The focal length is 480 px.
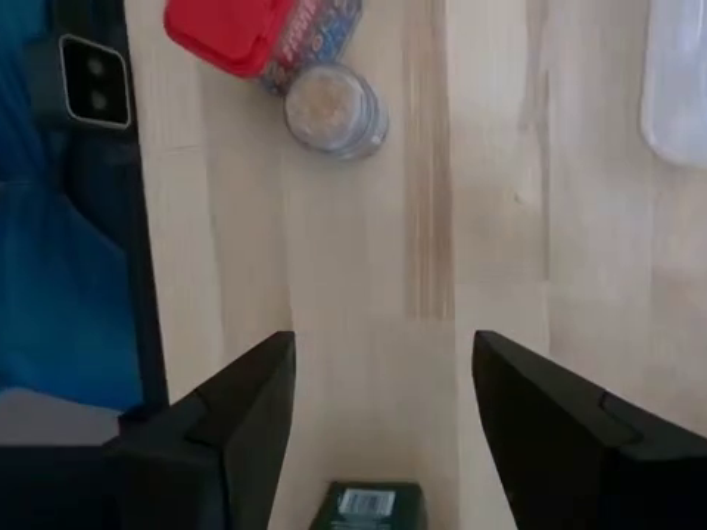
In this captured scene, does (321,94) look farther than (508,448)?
Yes

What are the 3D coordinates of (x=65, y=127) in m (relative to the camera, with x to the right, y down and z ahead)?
(-0.151, -0.072, 0.246)

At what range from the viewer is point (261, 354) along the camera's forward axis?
0.297 feet

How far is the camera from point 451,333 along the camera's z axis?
0.856 feet

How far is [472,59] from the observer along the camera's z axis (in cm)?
23.9

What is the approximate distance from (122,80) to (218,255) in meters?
0.114

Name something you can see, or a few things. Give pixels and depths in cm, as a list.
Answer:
- black box [367,505]: 26.5 cm
- round jar [333,109]: 19.9 cm
- red box [259,30]: 18.0 cm

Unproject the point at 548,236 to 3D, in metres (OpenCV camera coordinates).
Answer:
(0.097, -0.014, 0.243)

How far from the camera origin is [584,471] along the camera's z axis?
0.068 meters

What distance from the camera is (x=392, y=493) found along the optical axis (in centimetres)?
27.2

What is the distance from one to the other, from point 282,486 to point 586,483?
0.267m

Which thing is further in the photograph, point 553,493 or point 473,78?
point 473,78

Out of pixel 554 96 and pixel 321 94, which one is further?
pixel 554 96

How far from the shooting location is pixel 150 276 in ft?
0.982

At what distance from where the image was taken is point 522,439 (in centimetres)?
8.5

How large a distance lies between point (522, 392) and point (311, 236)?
198mm

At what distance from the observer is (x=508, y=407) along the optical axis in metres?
0.089

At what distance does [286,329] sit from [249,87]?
0.139m
